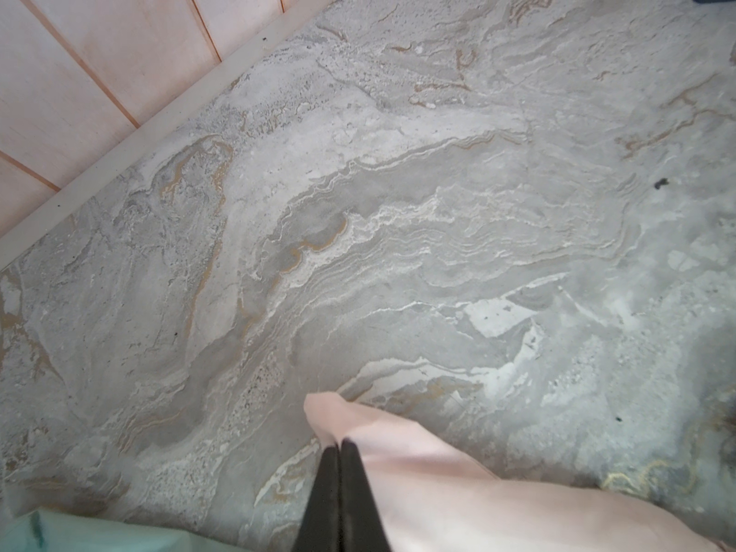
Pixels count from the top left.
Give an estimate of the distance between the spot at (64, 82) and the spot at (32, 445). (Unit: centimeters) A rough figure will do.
19
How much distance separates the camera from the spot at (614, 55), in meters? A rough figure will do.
0.22
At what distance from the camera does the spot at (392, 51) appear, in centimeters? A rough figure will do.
21
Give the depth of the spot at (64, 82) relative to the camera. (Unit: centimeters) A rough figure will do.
17
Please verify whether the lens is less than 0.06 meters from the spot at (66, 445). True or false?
false
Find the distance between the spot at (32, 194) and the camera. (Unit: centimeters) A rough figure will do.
19
